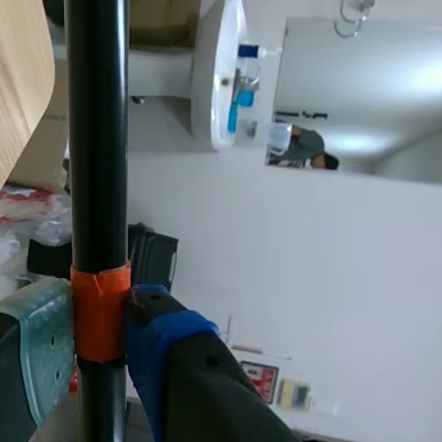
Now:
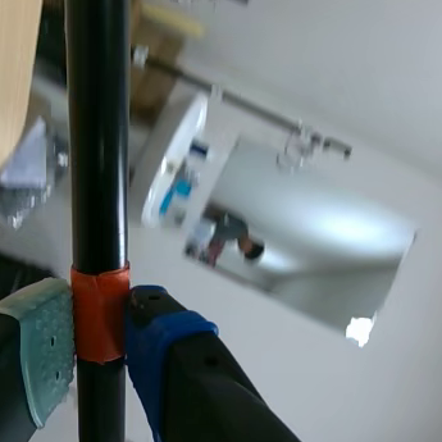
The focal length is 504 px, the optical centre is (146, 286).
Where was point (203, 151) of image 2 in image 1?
[253, 53]
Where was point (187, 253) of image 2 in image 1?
[271, 162]
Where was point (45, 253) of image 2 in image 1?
[133, 211]
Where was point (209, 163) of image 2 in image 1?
[264, 62]
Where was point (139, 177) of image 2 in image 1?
[196, 104]
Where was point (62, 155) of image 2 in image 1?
hidden
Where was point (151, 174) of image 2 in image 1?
[208, 97]
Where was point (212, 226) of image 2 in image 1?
[287, 127]
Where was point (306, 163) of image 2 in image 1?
[371, 19]
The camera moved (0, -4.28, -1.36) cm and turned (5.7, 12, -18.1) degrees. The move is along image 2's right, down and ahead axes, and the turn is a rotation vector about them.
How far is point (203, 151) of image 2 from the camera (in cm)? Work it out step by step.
Same point in image 1: (253, 53)
Lens distortion: small
With the camera's turn undone = (253, 53) rotated by (-5.7, -12, 18.1) degrees = (200, 143)
Parallax in y = 143 - 151 = -8 px, too small to triangulate
Depth by eye: about 215.9 cm
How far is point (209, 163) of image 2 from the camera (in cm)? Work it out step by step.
Same point in image 1: (264, 62)
Lens distortion: small
With the camera's turn undone = (264, 62) rotated by (-5.7, -12, 18.1) degrees = (207, 154)
Parallax in y = 154 - 163 = -9 px, too small to triangulate
Depth by eye: about 227.3 cm
